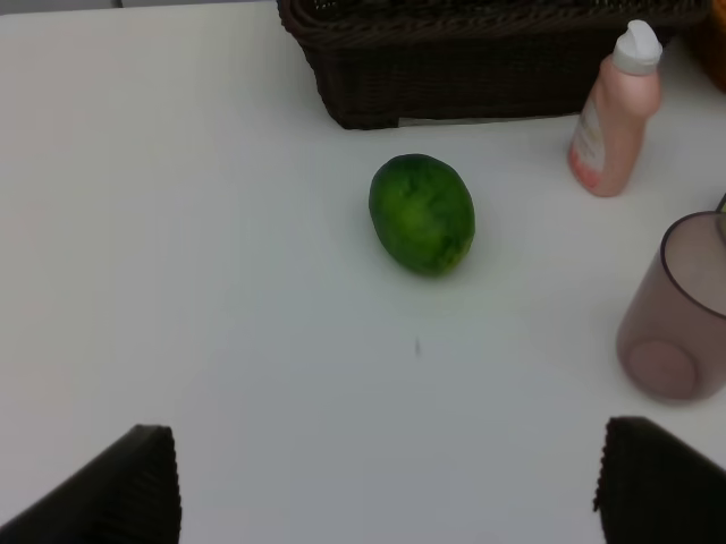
**Question:** Quick one: is the green fruit seen at (422, 214) under 16 cm wide? Return a boolean.
**Answer:** True

**Question:** Farther one, the dark basket seen at (454, 68) or the green fruit seen at (422, 214)?
**Answer:** The dark basket, by depth.

**Question:** depth of the cup seen at (681, 319)
**Answer:** I'd say 34 cm.

